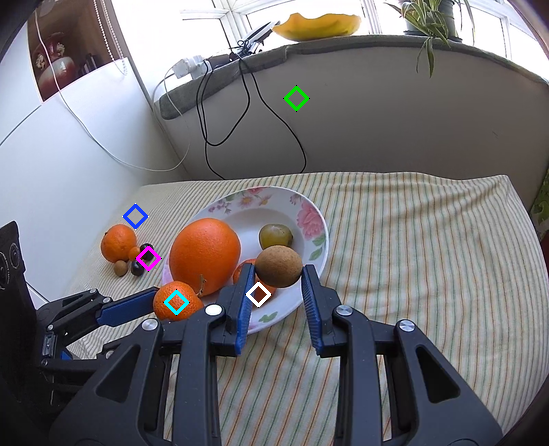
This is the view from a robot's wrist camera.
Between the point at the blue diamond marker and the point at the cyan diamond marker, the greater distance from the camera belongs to the point at the blue diamond marker.
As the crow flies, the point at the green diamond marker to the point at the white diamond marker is 15.3 in.
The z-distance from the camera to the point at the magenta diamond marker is 10.7 in.
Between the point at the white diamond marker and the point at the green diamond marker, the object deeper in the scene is the point at the green diamond marker.
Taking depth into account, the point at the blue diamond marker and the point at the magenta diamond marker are 7.3 in apart.
